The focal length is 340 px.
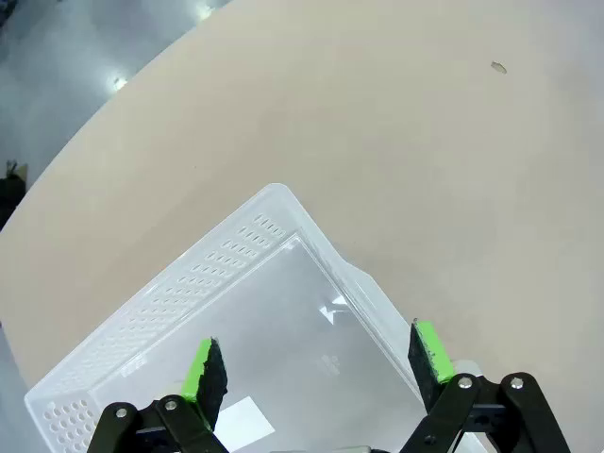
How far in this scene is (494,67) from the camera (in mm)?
246

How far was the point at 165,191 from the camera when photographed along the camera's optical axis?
0.905ft

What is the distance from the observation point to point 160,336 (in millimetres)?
258

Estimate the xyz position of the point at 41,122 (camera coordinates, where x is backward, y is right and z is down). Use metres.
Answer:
(-1.435, -1.436, -0.604)

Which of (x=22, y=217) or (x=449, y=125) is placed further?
(x=22, y=217)

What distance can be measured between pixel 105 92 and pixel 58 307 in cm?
149.4

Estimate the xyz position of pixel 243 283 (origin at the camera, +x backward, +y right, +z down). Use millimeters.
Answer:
(-255, -44, 40)

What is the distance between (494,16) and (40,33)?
2767 mm

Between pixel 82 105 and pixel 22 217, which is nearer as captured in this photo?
pixel 22 217

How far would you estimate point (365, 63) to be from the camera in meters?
0.264

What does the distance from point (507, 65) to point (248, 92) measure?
0.236m

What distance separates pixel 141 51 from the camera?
54.00 inches

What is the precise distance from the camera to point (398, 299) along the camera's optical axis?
0.762 ft

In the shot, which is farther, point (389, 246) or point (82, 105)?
point (82, 105)

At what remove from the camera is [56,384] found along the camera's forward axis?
21.3 centimetres

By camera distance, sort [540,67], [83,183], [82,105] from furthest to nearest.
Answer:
1. [82,105]
2. [83,183]
3. [540,67]

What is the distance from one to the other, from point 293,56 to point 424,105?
0.121 m

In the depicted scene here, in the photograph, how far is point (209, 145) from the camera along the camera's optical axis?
0.275 m

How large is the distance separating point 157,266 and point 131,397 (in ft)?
0.410

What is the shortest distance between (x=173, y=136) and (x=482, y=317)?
0.295m

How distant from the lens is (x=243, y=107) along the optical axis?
0.903 feet

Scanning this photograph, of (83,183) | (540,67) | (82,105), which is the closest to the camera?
(540,67)

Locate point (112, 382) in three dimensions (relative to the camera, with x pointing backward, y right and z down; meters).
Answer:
(-0.261, -0.174, 0.140)
